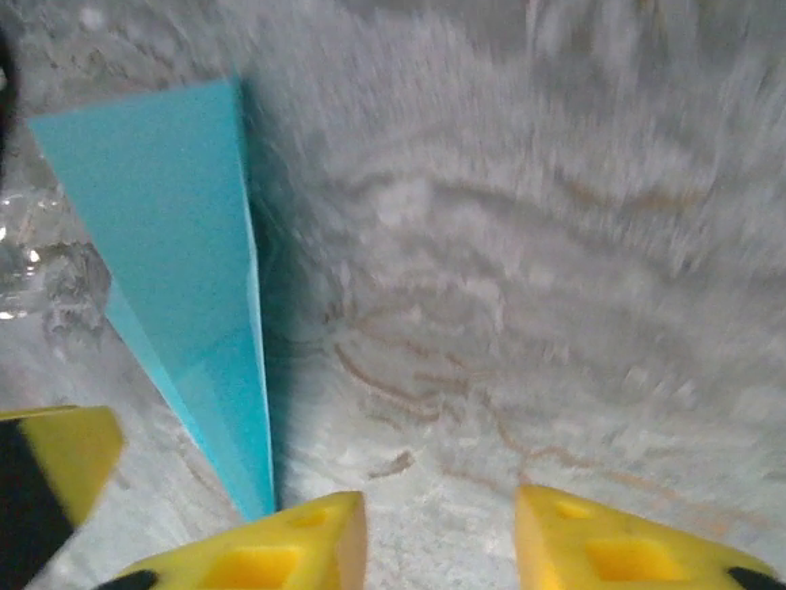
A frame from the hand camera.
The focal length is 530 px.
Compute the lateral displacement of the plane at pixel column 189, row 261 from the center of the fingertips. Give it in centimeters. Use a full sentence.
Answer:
To be in line with the plane at pixel column 189, row 261, the fingertips should slide 9.9 centimeters to the left.
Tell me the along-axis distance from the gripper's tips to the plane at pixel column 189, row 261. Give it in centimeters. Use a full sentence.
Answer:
In the gripper's forward direction, the gap from the tips to the plane at pixel column 189, row 261 measures 13.0 centimeters.
